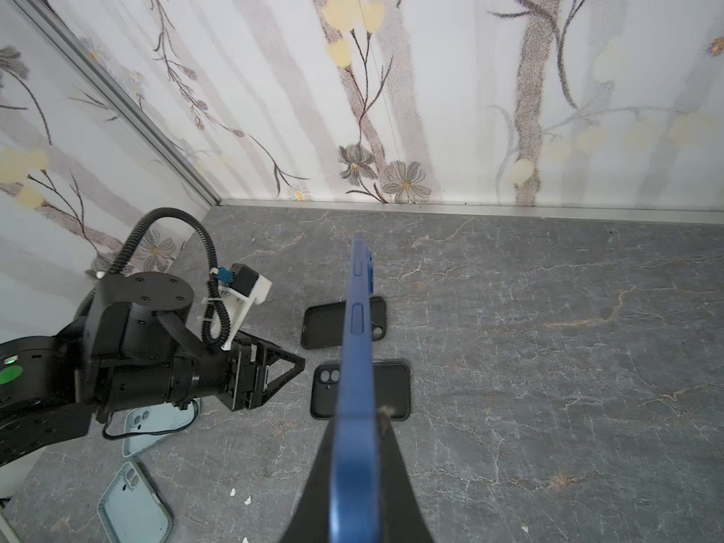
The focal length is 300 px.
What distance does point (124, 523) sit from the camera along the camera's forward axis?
1.564 feet

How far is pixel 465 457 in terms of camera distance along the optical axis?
14.92 inches

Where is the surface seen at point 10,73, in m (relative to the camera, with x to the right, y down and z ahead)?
(-0.634, -0.332, 0.533)

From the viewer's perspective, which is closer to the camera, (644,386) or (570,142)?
(644,386)

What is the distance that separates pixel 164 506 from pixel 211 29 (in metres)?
0.706

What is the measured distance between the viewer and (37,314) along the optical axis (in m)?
0.612

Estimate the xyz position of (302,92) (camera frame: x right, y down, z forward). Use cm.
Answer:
(-10.6, -29.7, 53.0)

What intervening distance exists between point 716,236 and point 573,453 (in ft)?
1.098

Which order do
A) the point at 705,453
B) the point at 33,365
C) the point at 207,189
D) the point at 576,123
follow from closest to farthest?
the point at 33,365, the point at 705,453, the point at 576,123, the point at 207,189

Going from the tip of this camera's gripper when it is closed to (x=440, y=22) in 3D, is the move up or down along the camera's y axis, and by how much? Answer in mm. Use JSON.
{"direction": "up", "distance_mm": 344}

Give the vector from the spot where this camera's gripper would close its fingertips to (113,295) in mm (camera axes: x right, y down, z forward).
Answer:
(-204, -29, 156)

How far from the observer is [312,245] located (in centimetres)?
65.0

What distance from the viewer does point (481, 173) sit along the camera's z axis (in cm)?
53.6

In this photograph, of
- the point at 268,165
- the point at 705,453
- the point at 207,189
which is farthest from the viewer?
the point at 207,189

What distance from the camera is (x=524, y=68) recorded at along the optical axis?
39.3cm

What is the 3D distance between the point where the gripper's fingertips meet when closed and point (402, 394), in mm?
364

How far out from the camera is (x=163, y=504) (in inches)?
18.68

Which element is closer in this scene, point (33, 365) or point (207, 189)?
point (33, 365)

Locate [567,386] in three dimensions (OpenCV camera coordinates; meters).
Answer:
(0.249, 0.130, 0.380)

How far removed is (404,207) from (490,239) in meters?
0.187

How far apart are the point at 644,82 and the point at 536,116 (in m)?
0.113

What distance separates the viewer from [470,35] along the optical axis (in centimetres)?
38.4

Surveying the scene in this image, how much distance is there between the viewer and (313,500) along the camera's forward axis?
65 mm

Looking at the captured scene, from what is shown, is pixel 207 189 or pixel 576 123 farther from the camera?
pixel 207 189

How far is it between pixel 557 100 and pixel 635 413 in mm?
369

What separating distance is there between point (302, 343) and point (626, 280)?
48.2 cm

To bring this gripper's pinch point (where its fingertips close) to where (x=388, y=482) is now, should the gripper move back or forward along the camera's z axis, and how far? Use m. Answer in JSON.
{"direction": "back", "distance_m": 0.027}
